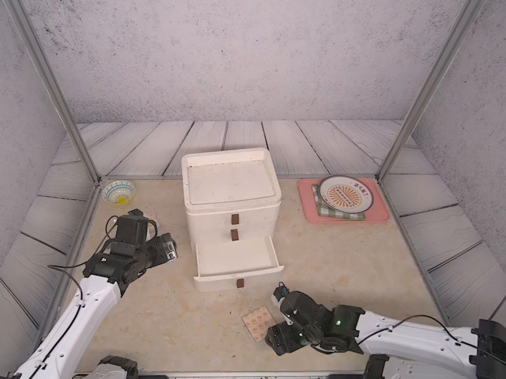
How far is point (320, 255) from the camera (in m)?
1.005
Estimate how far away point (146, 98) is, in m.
1.017
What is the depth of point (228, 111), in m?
1.059
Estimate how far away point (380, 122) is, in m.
1.087
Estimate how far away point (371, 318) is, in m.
0.571
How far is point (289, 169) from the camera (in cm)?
126.0
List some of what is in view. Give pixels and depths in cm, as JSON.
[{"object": "small patterned bowl", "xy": [119, 192], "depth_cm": 117.2}, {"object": "white patterned plate", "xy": [343, 194], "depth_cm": 116.0}, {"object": "green checkered cloth", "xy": [323, 209], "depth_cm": 110.5}, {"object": "pink plastic tray", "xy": [308, 206], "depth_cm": 113.2}]
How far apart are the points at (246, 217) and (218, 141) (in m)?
0.406
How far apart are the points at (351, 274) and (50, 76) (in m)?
1.124
